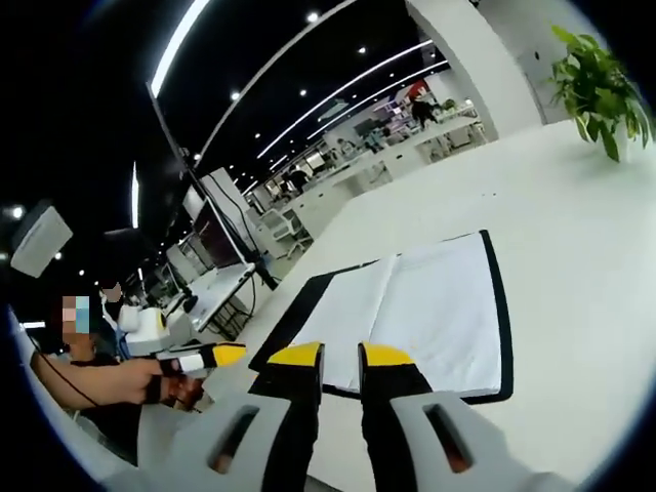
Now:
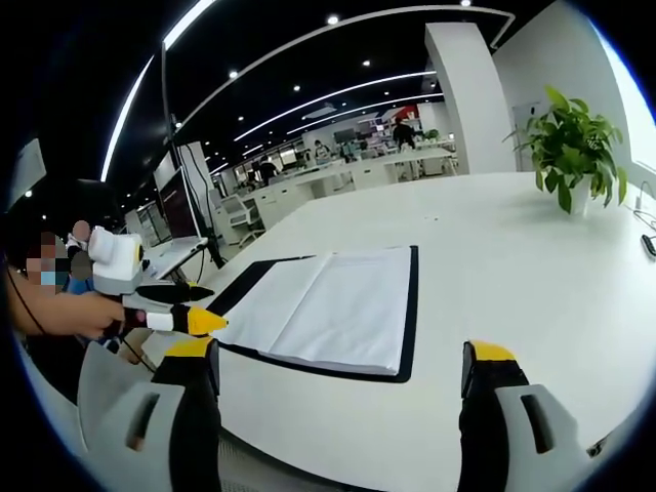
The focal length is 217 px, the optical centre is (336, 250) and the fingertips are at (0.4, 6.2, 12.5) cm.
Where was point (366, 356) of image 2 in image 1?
[467, 378]
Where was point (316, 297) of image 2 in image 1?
[392, 312]
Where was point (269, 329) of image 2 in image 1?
[345, 358]
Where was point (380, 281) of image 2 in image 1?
[460, 280]
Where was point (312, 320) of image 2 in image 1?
[394, 342]
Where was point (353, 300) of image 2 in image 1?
[436, 310]
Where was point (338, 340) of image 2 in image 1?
[432, 364]
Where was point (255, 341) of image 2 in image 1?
[331, 375]
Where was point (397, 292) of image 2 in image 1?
[482, 291]
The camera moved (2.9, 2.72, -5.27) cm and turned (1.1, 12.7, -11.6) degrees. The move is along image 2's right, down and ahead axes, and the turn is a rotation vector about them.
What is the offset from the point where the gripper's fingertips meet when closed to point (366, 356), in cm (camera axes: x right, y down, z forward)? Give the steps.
Match in image 1: (467, 378)
Lens distortion: too large to triangulate
Depth by eye ≈ 23.7 cm
Right of the camera ≈ 3.6 cm
Down from the camera ≈ 12.7 cm
Offset = (right, down, depth) - fingertips = (3.6, 12.7, 23.7) - (0.4, 6.2, 12.5) = (3.2, 6.5, 11.2) cm
Is that point where the fingertips would close? no
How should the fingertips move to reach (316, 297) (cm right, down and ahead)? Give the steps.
Match in image 1: (392, 312)
Lens distortion: too large to triangulate
Depth by eye ≈ 38.4 cm
Right of the camera ≈ -3.7 cm
Down from the camera ≈ 8.5 cm
Offset = (right, down, depth) - fingertips = (-3.7, 8.5, 38.4) - (0.4, 6.2, 12.5) = (-4.1, 2.3, 25.9) cm
Is that point where the fingertips would close? no
